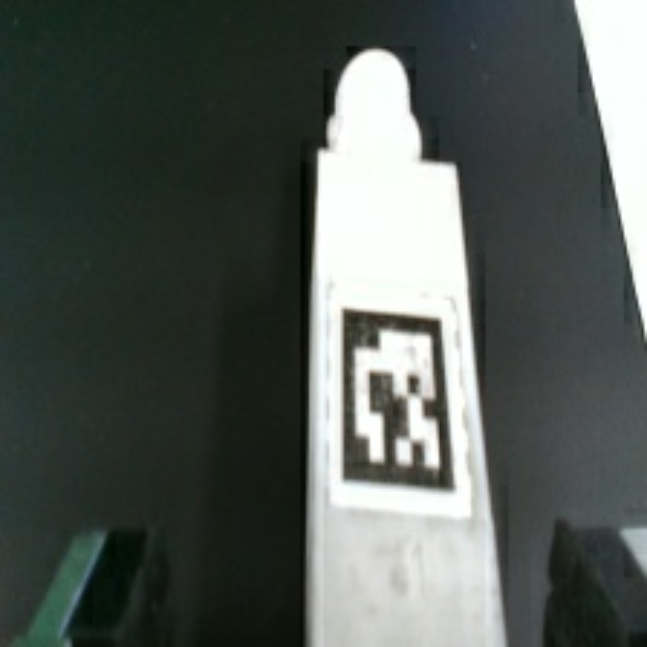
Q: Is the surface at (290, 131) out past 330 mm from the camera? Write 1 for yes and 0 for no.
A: 0
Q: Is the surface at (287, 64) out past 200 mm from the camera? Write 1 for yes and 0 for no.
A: 0
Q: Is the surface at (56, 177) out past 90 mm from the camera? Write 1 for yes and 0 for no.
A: 1
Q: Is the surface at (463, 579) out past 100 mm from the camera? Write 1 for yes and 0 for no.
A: 0
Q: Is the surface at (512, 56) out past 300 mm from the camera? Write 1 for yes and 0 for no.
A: 0
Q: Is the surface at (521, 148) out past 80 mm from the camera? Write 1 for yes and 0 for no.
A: 1
